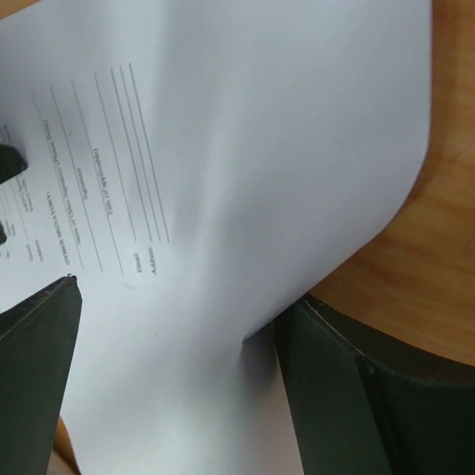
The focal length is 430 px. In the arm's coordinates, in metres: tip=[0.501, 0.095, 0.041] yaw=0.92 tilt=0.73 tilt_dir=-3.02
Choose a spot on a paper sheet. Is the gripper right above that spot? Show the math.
Paper sheet: pixel (213, 121)
Where the gripper would land: (202, 263)
Gap right in the image ≈ 0.004 m
Gap up in the image ≈ 0.054 m
Image right, in the arm's axes = (cos(yaw), sin(yaw)) = (cos(0.92), sin(0.92)) = (0.606, 0.796)
Image up, in the arm's axes = (-sin(yaw), cos(yaw)) = (-0.796, 0.606)
Move = gap right × image right + gap up × image up = 0.004 × (0.606, 0.796) + 0.054 × (-0.796, 0.606) = (-0.041, 0.036) m
Goal = tip + move = (0.501, 0.095) + (-0.041, 0.036) = (0.460, 0.131) m
Length of the move = √((-0.041)² + 0.036²) = 0.055 m
Lined up (within 0.02 m)? 0.055 ≥ 0.02, so no
